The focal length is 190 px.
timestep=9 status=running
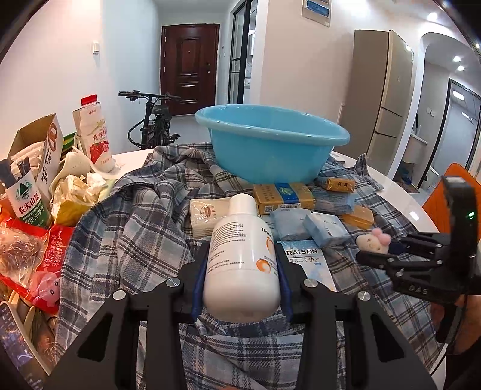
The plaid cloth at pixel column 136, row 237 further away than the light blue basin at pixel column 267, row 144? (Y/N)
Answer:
N
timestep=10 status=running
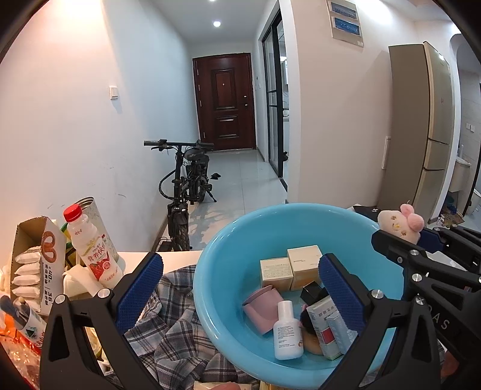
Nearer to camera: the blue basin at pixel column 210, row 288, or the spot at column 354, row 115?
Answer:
the blue basin at pixel column 210, row 288
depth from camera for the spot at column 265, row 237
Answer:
12.5 in
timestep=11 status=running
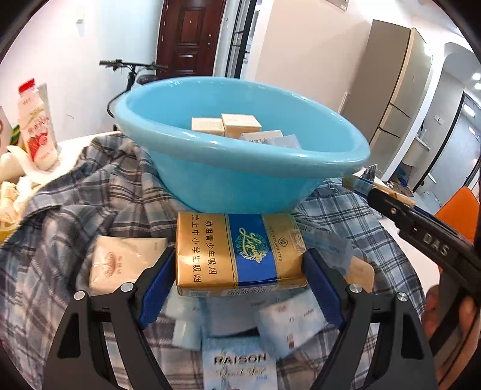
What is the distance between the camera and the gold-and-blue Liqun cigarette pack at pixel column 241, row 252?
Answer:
4.2 in
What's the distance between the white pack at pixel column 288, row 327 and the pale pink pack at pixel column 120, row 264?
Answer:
5.7 in
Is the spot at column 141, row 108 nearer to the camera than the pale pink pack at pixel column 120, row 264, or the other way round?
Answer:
the pale pink pack at pixel column 120, row 264
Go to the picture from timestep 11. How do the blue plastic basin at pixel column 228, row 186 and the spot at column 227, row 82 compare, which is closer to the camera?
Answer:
the blue plastic basin at pixel column 228, row 186
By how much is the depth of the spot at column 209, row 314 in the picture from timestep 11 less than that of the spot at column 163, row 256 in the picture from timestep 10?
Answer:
11.0 in
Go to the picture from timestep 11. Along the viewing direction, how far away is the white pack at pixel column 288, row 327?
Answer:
4.1 in
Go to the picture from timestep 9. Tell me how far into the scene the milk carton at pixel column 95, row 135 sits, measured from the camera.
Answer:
11.4 in
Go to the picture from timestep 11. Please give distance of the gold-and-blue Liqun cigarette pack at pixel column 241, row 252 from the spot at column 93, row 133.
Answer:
60.4 in
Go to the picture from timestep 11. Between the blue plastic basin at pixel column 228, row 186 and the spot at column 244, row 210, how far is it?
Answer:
1.4 in
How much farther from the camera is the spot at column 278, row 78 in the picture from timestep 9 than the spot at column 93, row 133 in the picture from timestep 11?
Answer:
11.2 in
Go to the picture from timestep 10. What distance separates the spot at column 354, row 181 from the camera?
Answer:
57.5 in
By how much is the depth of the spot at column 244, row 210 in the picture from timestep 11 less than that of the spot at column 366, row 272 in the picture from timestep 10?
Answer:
3.0 in
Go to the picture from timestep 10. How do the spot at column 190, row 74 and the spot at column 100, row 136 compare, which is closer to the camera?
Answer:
the spot at column 100, row 136
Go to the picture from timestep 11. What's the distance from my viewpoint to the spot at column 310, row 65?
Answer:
44.2 in
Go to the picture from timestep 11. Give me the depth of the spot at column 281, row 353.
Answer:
3.5 in
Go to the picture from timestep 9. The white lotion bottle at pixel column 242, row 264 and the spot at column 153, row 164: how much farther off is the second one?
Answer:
9.1 in
